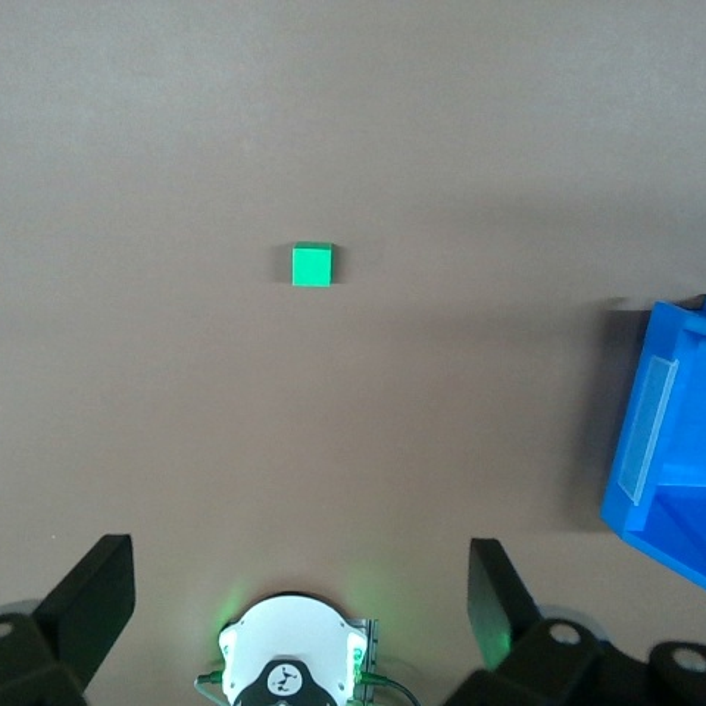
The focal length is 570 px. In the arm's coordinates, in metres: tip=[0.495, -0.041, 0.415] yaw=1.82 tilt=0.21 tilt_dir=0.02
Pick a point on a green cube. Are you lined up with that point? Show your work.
Green cube: at (312, 258)
Spot straight below the gripper: (347, 300)
Gap right in the picture ≈ -0.029 m
Gap up in the picture ≈ 0.047 m
Picture right, in the arm's axes = (cos(yaw), sin(yaw)) = (cos(1.82), sin(1.82)) = (-0.247, 0.969)
Picture up, in the arm's axes = (-sin(yaw), cos(yaw)) = (-0.969, -0.247)
Move = gap right × picture right + gap up × picture up = -0.029 × (-0.247, 0.969) + 0.047 × (-0.969, -0.247) = (-0.038, -0.040) m
Target = tip + move = (0.495, -0.041) + (-0.038, -0.040) = (0.457, -0.081) m
Length of the move = √((-0.038)² + (-0.040)²) = 0.055 m
Lined up (within 0.02 m)? 0.055 ≥ 0.02, so no
